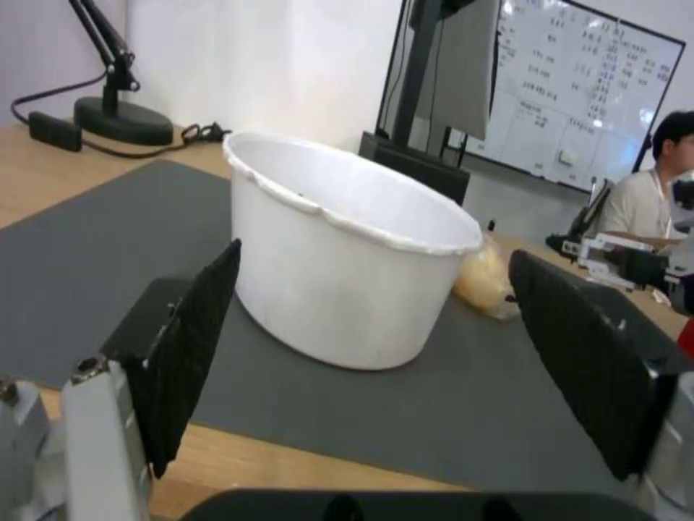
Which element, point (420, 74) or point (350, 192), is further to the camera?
point (420, 74)

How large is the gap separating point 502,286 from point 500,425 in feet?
0.548

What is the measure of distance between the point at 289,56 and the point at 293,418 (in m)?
0.668

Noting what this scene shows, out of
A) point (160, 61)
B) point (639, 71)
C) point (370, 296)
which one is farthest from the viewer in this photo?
point (639, 71)

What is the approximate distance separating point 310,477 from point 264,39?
71.4 cm

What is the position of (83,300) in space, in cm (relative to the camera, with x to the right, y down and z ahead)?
(-17.7, 1.9, 23.4)

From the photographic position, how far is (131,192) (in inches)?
15.50

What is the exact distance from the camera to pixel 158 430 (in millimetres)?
81

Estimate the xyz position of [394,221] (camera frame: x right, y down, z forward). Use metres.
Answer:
(0.054, -0.035, 0.391)

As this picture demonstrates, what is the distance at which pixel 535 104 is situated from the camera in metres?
2.691

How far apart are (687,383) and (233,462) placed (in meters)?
0.178

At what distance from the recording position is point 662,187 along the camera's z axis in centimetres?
193.9

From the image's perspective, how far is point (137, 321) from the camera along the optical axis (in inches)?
3.35

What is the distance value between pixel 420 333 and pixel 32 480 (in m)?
0.237

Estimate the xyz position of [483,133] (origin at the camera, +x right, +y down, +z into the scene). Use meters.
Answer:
(0.678, -0.481, 1.731)

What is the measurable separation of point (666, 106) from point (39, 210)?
3750 mm

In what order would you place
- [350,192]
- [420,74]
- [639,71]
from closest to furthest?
1. [350,192]
2. [420,74]
3. [639,71]

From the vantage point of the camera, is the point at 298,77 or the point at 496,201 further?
the point at 496,201

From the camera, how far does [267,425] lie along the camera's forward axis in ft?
0.668

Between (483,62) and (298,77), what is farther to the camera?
(483,62)

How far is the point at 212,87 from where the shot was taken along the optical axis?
0.746 m

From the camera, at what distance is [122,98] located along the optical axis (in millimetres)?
742

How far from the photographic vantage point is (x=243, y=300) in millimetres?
276
